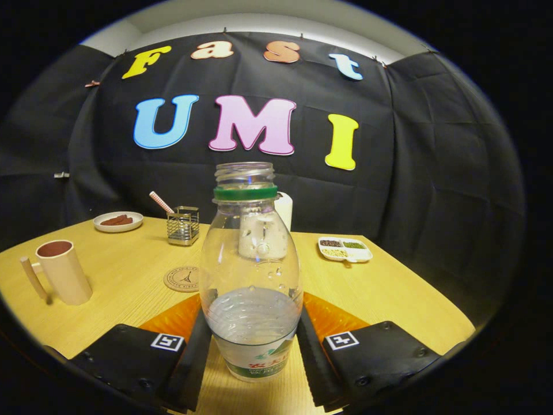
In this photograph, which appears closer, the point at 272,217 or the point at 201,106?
the point at 272,217

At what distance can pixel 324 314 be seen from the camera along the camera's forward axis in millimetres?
98

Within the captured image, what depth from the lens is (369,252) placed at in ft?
1.52

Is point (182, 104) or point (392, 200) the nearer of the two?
point (182, 104)

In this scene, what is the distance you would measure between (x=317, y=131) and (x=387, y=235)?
65.3 centimetres

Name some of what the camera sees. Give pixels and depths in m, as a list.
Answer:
- table [390, 287]: 0.305 m

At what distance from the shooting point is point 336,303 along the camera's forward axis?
0.846 ft

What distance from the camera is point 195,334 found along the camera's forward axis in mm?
72

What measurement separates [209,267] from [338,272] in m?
0.35

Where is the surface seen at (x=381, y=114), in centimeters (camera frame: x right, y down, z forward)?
(56.0, -54.9, 75.4)

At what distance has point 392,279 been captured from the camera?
34.4cm

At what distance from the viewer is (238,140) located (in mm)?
689

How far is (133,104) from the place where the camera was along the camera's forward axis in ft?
1.97

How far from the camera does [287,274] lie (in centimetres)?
9.4

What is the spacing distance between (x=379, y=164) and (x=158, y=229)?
3.187 feet

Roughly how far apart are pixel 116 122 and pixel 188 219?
2.683 feet

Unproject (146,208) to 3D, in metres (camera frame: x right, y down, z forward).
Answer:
(-0.571, -0.002, 0.694)

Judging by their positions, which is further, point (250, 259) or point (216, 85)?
point (216, 85)
